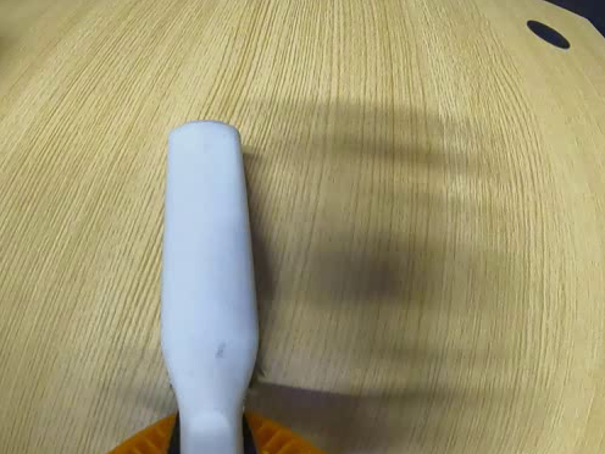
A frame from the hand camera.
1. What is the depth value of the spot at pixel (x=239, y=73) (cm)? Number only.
27.1
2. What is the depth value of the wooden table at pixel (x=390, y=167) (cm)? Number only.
23.2
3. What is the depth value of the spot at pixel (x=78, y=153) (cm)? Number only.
24.0
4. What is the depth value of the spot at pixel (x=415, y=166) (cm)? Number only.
23.3
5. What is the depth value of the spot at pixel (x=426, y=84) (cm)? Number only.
26.6
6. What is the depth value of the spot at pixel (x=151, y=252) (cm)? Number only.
20.4
